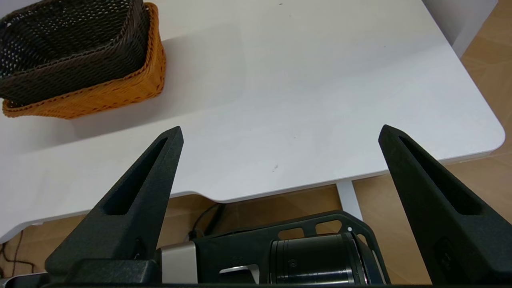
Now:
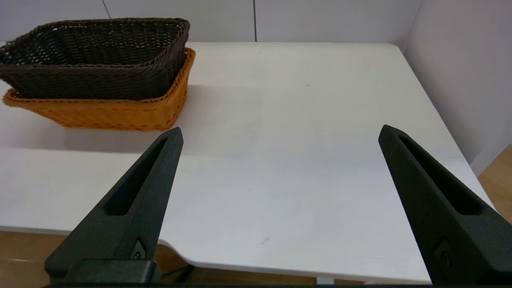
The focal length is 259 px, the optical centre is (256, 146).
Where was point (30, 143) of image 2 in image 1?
[47, 143]
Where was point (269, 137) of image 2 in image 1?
[255, 74]
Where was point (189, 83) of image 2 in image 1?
[163, 40]
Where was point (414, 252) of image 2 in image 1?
hidden
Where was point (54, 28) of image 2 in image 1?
[7, 23]
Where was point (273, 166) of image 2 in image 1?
[265, 102]
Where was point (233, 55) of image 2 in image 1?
out of view
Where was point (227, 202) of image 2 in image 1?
[233, 145]
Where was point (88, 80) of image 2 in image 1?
[69, 73]
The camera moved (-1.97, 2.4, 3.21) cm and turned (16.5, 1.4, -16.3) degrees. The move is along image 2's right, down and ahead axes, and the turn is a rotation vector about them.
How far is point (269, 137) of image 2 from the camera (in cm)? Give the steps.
Match in image 1: (255, 74)
Lens distortion: small
Without the rotation = (255, 74) rotated by (-16.5, -1.4, 16.3) degrees = (258, 151)
Disparity in y = 151 - 137 = 14 px
Pixels from centre = 151 - 146 = 5 px
Depth = (focal length * move down - pixels from centre * move ahead) / disparity = (259 * 2.4 - 5 * 3.21) / 14 = (621.6 - 16.05) / 14 = 605.55 / 14 = 43.3 cm
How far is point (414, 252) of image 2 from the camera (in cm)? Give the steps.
Match in image 1: hidden, so can't triangulate
Estimated depth: about 29.1 cm
